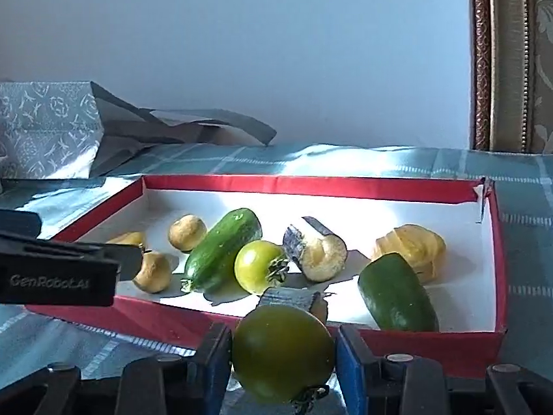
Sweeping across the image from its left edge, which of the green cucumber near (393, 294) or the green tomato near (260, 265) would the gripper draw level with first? the green tomato
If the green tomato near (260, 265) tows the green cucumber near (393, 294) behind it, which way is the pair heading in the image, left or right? left
